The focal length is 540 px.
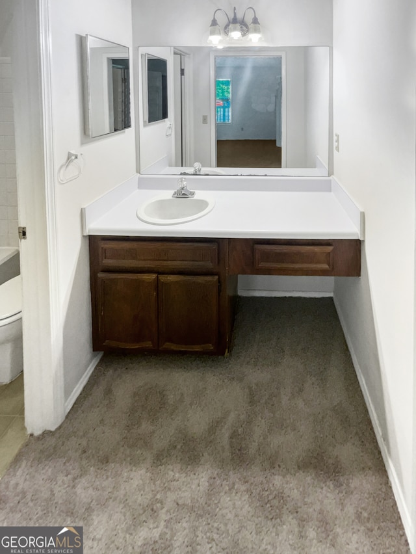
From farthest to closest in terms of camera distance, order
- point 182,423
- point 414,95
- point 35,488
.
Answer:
1. point 182,423
2. point 35,488
3. point 414,95

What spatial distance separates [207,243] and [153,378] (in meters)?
0.71

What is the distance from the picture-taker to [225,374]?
268 cm

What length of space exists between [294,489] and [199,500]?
326 millimetres

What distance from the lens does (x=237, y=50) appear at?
330 centimetres

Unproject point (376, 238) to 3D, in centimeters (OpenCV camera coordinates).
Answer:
(66, -15, 212)

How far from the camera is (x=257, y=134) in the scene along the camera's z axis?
3396 mm

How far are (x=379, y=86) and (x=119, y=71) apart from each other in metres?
1.49

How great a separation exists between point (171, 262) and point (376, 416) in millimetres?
1150

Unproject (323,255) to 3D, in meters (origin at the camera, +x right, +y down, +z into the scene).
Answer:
(0.54, -0.10, 2.53)

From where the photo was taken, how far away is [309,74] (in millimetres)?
3305

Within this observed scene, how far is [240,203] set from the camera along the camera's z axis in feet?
10.2

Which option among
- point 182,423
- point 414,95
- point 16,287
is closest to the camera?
point 414,95

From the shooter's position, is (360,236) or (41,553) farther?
(360,236)

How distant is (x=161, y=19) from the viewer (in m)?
3.26

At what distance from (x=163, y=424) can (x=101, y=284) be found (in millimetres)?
774

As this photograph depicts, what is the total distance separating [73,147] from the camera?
235 cm

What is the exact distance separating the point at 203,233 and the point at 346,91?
1108 millimetres

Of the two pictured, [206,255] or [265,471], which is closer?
[265,471]

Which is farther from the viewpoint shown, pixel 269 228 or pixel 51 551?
pixel 269 228

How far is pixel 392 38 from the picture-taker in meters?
1.83

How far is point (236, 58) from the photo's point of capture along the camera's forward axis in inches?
131

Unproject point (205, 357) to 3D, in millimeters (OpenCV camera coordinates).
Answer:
(-12, 429, 2861)
